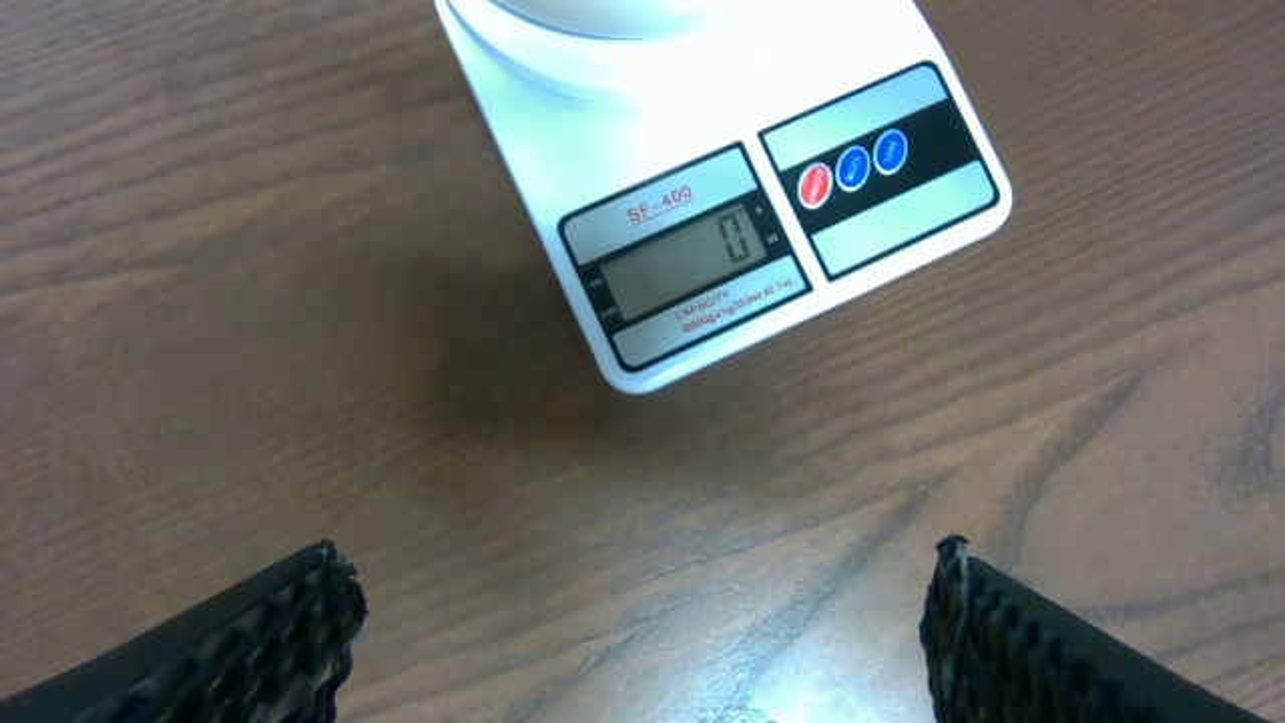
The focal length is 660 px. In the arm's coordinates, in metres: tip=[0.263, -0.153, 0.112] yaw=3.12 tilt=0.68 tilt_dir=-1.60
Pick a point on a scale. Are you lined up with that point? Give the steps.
Scale: pixel (747, 151)
Going straight down, the gripper lands at: (643, 547)
Error right in the picture ≈ 0.033 m
Error up in the picture ≈ 0.128 m
Picture right, in the arm's axes = (cos(yaw), sin(yaw)) = (cos(3.12), sin(3.12)) = (-1.000, 0.022)
Picture up, in the arm's axes = (-sin(yaw), cos(yaw)) = (-0.022, -1.000)
Move = error right × picture right + error up × picture up = 0.033 × (-1.000, 0.022) + 0.128 × (-0.022, -1.000) = (-0.036, -0.127) m
New position = tip + move = (0.263, -0.153) + (-0.036, -0.127) = (0.227, -0.280) m
Distance to move = √((-0.036)² + (-0.127)²) = 0.132 m
Lined up (within 0.02 m)? 0.132 ≥ 0.02, so no
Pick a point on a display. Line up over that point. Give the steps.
Display: pixel (711, 250)
Going straight down, the gripper lands at: (643, 547)
Error right in the picture ≈ 0.021 m
Error up in the picture ≈ 0.094 m
Picture right, in the arm's axes = (cos(yaw), sin(yaw)) = (cos(3.12), sin(3.12)) = (-1.000, 0.022)
Picture up, in the arm's axes = (-sin(yaw), cos(yaw)) = (-0.022, -1.000)
Move = error right × picture right + error up × picture up = 0.021 × (-1.000, 0.022) + 0.094 × (-0.022, -1.000) = (-0.023, -0.094) m
New position = tip + move = (0.263, -0.153) + (-0.023, -0.094) = (0.240, -0.247) m
Distance to move = √((-0.023)² + (-0.094)²) = 0.097 m
Lined up to begin with (within 0.02 m)? 0.097 ≥ 0.02, so no
